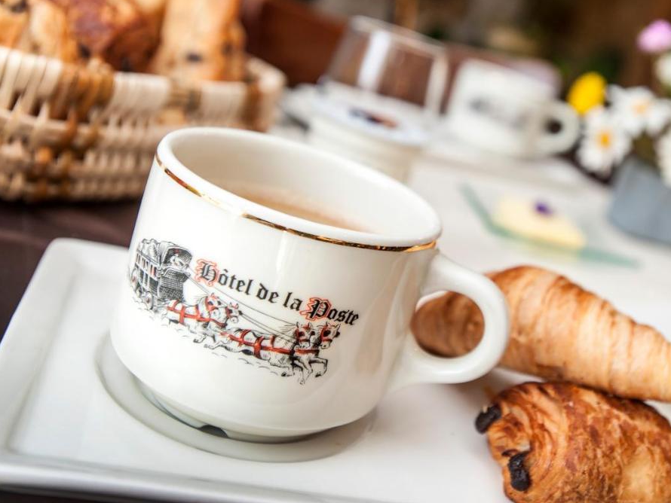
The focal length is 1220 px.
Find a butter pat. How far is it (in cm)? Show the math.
Pixel: (537, 223)
Opposite edges: (497, 207), (584, 240)
Apparent size = sqrt((584 - 497)^2 + (240 - 207)^2) = 93 px
Real size ≈ 5.2 cm
Depth = focal length * real size / apparent size = 1220 * 5.2 / 93 = 68.2 cm
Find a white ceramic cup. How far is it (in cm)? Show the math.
Pixel: (284, 288)
Opposite edges: (131, 255), (504, 333)
Apparent size = sqrt((504 - 131)^2 + (333 - 255)^2) = 381 px
Real size ≈ 12.1 cm
Depth = focal length * real size / apparent size = 1220 * 12.1 / 381 = 38.7 cm
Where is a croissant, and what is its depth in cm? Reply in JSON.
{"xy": [563, 339], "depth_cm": 44.5}
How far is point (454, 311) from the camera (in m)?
0.453
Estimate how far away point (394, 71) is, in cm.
65.7
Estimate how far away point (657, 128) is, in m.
0.784
